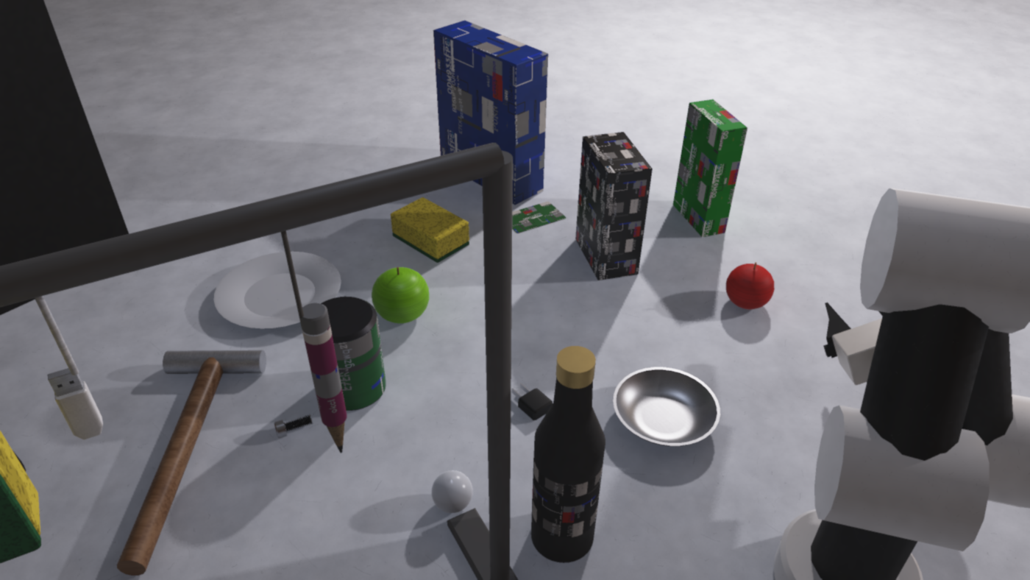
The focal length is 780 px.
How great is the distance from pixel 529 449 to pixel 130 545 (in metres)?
0.387

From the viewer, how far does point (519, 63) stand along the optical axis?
106.0cm

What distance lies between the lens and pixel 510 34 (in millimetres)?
1759

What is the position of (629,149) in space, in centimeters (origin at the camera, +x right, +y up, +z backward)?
(14.7, 18.0, -99.4)

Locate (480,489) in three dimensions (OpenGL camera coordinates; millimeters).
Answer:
(-34, -200, -782)

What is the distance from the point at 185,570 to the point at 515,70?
2.380ft

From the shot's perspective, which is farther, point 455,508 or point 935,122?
point 935,122

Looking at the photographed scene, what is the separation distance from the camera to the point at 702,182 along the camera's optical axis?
1.099 metres

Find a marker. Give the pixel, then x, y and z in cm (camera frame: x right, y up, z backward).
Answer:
(324, 369), at (-10.9, -4.6, -44.3)

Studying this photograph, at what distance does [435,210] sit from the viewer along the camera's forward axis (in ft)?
3.647

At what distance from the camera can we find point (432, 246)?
1.066 meters

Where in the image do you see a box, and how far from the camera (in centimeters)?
(612,204), 97.7 centimeters

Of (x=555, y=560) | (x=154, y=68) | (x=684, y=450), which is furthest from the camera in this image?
(x=154, y=68)

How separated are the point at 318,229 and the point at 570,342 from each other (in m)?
0.432

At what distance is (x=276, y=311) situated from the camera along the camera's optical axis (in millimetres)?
988

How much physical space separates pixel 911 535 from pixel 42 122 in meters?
0.825

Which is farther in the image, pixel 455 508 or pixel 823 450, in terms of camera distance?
pixel 455 508

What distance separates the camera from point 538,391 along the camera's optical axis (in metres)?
0.866

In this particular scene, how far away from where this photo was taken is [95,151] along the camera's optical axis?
77.3cm
